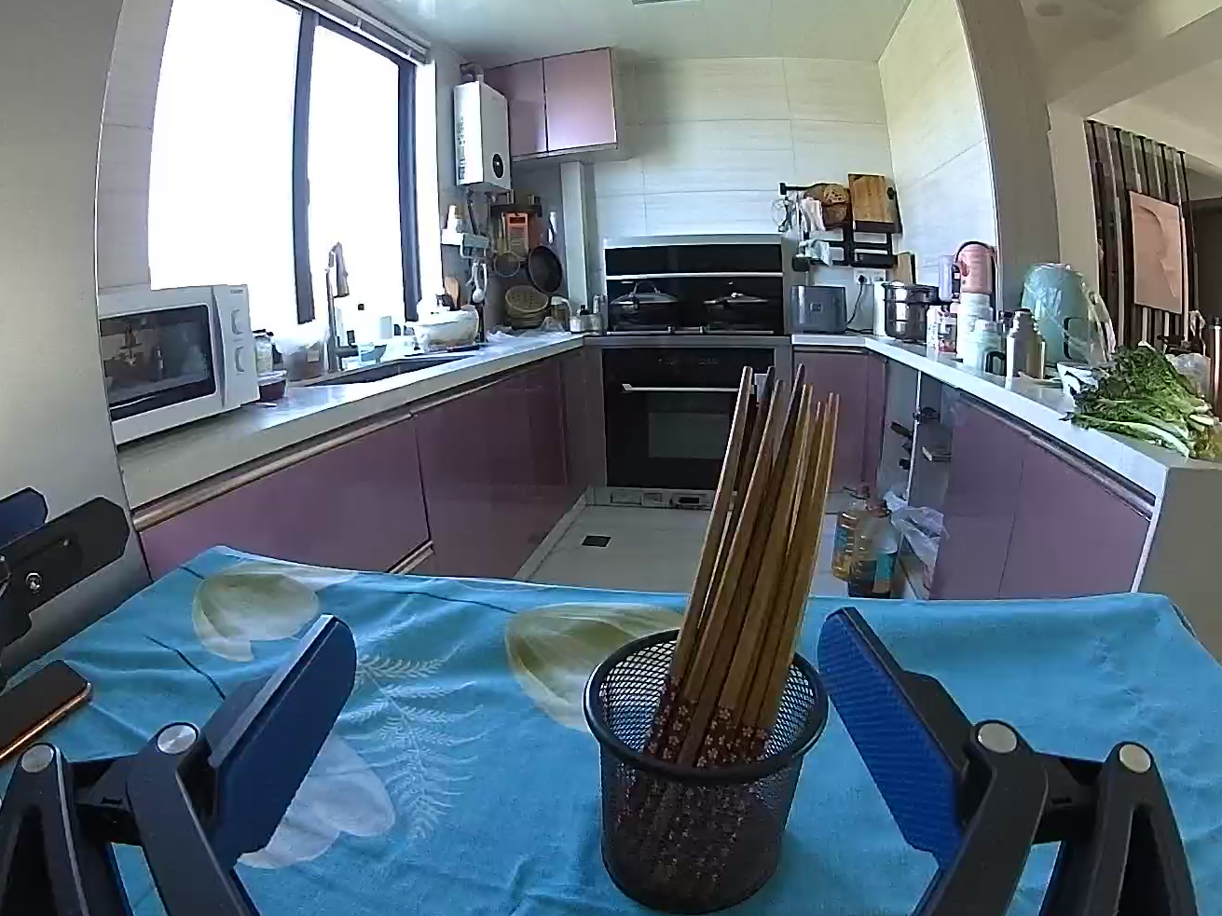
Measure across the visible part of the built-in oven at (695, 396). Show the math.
Real size ≈ 75.7 cm
Edges: (694, 505), (696, 336)
Size in the image = √((696 - 694)² + (505 - 336)²) = 169 px
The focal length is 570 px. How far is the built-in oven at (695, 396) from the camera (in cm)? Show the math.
Distance from the camera = focal length · real size / size in the image = 570 · 75.7 / 169 = 255.3 cm
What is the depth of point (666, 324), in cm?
255.0
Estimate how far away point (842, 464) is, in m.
2.343
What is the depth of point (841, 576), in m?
1.828
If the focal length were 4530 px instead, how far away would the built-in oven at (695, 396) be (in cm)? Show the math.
Distance from the camera = focal length · real size / size in the image = 4530 · 75.7 / 169 = 2029.1 cm
